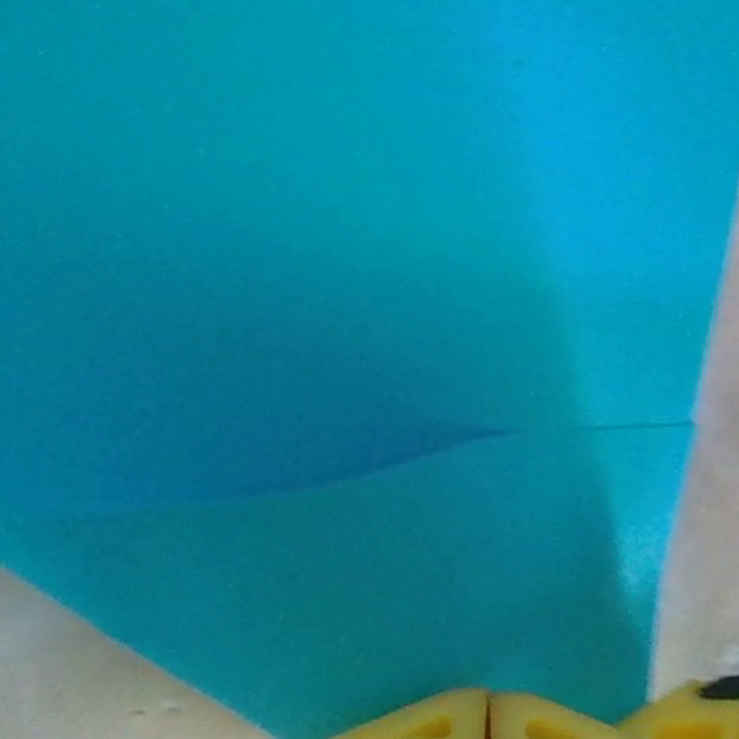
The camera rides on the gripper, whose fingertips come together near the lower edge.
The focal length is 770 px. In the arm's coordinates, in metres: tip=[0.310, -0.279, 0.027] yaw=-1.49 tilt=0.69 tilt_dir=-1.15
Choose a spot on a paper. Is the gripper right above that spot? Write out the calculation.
Paper: at (264, 231)
Going straight down, the gripper lands at: (433, 686)
Offset right in the image ≈ -0.021 m
Offset up in the image ≈ 0.059 m
Image right, in the arm's axes = (cos(yaw), sin(yaw)) = (cos(-1.49), sin(-1.49)) = (0.081, -0.997)
Image up, in the arm's axes = (-sin(yaw), cos(yaw)) = (0.997, 0.081)
Move = offset right · image right + offset up · image up = -0.021 · (0.081, -0.997) + 0.059 · (0.997, 0.081) = (0.057, 0.026) m
Target = tip + move = (0.310, -0.279) + (0.057, 0.026) = (0.367, -0.253) m
Length of the move = √(0.057² + 0.026²) = 0.063 m
Lined up (within 0.02 m)? 0.063 ≥ 0.02, so no
